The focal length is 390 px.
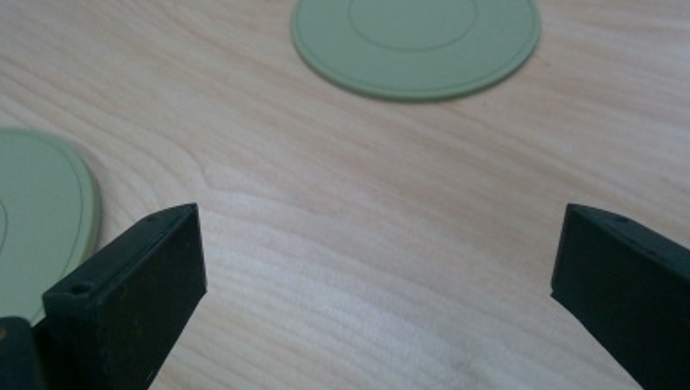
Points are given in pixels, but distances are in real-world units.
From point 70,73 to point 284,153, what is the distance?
16.8 centimetres

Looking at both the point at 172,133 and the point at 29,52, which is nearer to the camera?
the point at 172,133

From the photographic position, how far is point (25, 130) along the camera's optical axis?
8.37 inches

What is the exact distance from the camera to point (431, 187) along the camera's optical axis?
18.6 centimetres

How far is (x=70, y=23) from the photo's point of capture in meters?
0.282

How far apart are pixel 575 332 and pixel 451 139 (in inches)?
4.06

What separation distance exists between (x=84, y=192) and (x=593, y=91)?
0.890 feet

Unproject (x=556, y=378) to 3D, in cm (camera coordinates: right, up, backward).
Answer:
(7.7, -6.7, -14.1)

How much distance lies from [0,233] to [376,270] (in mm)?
174

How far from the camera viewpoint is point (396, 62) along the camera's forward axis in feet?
0.754

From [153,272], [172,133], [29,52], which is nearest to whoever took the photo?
[153,272]

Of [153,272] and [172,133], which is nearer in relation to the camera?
[153,272]

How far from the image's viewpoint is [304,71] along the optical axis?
0.236m

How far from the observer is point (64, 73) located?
0.252 metres

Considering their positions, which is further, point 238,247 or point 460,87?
point 460,87

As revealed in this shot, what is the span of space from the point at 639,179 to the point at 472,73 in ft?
0.325

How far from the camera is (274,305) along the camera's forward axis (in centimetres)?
16.2

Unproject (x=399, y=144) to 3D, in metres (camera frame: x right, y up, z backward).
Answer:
(0.029, 0.026, -0.201)

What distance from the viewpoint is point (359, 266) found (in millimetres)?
168

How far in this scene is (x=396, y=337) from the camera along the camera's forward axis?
0.152 meters

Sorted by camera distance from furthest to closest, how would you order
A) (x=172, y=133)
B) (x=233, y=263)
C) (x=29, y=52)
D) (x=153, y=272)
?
(x=29, y=52) > (x=172, y=133) > (x=233, y=263) > (x=153, y=272)

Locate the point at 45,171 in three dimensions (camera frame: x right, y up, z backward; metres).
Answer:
(-0.153, 0.012, -0.195)

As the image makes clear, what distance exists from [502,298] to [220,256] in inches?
4.84
